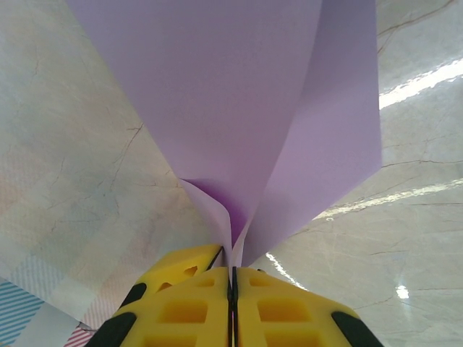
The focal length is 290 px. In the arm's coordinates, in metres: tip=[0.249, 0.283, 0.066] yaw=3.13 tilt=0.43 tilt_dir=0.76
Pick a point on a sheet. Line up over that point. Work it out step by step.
Sheet: at (239, 94)
Going straight down, the gripper lands at: (268, 174)
Offset right in the picture ~ -0.014 m
Offset up in the picture ~ 0.038 m
Picture right, in the arm's axes = (cos(yaw), sin(yaw)) = (cos(3.13), sin(3.13)) = (-1.000, 0.012)
Picture up, in the arm's axes = (-sin(yaw), cos(yaw)) = (-0.012, -1.000)
Move = offset right * picture right + offset up * picture up = -0.014 * (-1.000, 0.012) + 0.038 * (-0.012, -1.000) = (0.014, -0.038) m
New position = tip + move = (0.249, 0.283) + (0.014, -0.038) = (0.263, 0.245) m
Length of the move = sqrt(0.014**2 + (-0.038)**2) = 0.040 m
Lined up before the move (within 0.02 m)? 0.040 >= 0.02, so no
